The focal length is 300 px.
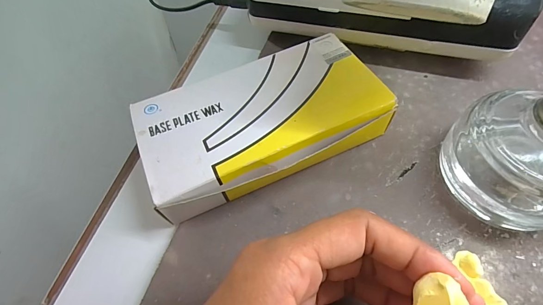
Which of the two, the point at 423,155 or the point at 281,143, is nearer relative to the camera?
the point at 281,143

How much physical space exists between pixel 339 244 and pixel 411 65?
0.604 feet

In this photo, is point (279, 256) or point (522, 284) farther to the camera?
point (522, 284)

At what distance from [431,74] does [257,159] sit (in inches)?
6.44

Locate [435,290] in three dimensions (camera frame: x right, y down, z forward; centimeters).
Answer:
(5.5, 4.6, 10.0)

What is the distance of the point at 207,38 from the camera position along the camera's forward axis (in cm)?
27.5

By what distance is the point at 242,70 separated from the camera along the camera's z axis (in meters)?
0.207

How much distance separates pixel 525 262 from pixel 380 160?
0.091 m

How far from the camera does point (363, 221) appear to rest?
0.115m

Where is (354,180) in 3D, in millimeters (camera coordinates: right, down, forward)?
(53, 18, 191)

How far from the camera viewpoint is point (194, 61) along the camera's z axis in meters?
0.260

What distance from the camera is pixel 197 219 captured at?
18.4 centimetres

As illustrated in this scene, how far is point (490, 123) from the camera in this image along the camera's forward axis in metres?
0.158

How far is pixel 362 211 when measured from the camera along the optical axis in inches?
4.73

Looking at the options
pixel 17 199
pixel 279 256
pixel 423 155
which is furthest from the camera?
pixel 17 199

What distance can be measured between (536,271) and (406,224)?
0.066m

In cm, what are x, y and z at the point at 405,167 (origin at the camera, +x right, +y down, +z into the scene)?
(8.6, 0.9, 19.3)

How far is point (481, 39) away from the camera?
203 millimetres

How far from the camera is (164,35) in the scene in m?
0.512

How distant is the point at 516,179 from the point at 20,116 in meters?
0.442

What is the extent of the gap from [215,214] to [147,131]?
0.064 meters

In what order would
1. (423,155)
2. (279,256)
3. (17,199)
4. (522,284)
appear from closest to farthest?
(279,256) → (522,284) → (423,155) → (17,199)

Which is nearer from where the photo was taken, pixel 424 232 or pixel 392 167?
pixel 424 232
